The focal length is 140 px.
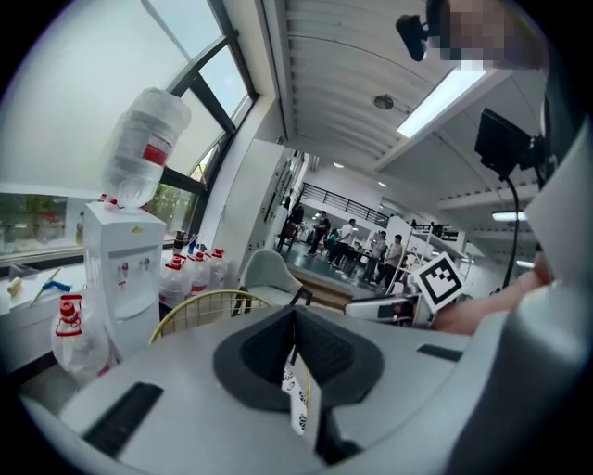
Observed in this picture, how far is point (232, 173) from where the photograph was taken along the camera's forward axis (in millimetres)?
1450

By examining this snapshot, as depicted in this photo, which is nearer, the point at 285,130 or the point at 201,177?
the point at 201,177

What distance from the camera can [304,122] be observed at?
211.5cm

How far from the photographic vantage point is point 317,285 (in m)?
2.42

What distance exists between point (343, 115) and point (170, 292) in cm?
288.1

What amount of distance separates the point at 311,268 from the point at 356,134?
9.088 ft

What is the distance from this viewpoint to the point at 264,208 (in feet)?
5.26

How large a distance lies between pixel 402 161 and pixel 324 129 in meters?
1.55

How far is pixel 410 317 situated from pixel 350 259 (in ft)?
13.59

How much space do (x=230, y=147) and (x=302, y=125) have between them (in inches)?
61.92

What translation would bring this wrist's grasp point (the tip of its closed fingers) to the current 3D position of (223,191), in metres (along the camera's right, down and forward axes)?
(-0.816, -0.572, 1.354)

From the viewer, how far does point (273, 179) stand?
1.53 metres

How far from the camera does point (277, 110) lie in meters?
1.63

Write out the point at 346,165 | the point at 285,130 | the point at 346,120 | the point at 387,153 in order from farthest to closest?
1. the point at 346,165
2. the point at 285,130
3. the point at 387,153
4. the point at 346,120

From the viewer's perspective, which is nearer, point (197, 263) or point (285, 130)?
point (197, 263)

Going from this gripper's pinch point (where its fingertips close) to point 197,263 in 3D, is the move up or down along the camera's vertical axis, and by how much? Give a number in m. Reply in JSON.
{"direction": "down", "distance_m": 0.180}

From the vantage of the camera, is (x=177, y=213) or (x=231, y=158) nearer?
(x=177, y=213)

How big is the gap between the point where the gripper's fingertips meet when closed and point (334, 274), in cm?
334.1

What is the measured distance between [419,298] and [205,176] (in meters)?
1.92

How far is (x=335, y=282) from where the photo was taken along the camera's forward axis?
8.962 feet

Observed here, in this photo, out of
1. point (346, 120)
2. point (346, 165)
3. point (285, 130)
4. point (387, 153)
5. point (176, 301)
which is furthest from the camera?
point (346, 165)

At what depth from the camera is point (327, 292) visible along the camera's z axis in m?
2.37

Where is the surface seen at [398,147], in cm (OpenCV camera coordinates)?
(155.5, -132.4, 158.8)

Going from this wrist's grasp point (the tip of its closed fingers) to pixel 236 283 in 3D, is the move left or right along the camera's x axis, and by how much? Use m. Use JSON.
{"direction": "left", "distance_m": 0.692}

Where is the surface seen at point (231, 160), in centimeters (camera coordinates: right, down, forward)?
(-74.0, -90.1, 144.0)

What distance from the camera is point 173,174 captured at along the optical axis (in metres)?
0.93

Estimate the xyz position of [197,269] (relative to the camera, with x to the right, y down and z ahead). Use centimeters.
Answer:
(-81.9, 27.8, 103.6)
